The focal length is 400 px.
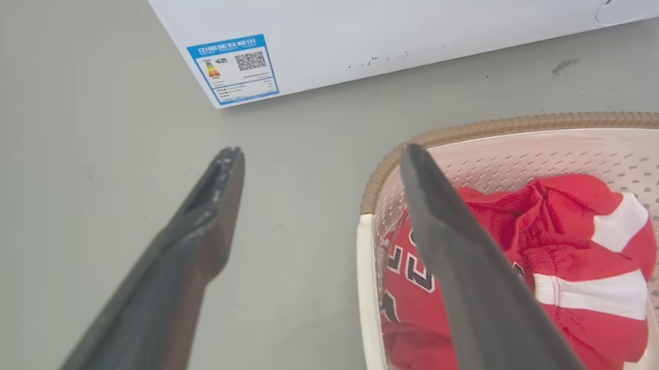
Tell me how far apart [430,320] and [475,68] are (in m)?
0.32

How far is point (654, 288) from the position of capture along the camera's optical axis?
0.37 meters

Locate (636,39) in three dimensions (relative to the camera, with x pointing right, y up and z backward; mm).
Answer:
(408, 192, -489)

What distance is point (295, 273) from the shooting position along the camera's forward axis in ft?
1.41

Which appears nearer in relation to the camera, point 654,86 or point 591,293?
point 591,293

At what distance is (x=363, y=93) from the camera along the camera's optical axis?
1.599ft

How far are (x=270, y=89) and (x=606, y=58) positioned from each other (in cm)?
43.3

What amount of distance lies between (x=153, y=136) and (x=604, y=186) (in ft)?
1.63

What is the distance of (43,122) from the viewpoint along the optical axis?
19.86 inches

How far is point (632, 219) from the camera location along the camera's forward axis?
370 mm

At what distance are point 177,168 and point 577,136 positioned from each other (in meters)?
0.42

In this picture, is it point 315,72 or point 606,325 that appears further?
point 315,72

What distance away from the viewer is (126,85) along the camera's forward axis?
20.24 inches

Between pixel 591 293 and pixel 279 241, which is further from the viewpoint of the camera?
pixel 279 241

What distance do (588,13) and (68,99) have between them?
0.66 metres

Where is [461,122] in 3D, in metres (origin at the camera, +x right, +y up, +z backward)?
(0.158, 0.076, -0.468)

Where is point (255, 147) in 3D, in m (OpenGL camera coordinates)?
(-0.089, 0.046, -0.475)

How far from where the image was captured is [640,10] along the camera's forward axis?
1.453 feet

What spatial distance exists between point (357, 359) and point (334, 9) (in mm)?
329

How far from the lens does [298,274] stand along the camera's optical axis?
427 mm

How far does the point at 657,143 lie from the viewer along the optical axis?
310 mm
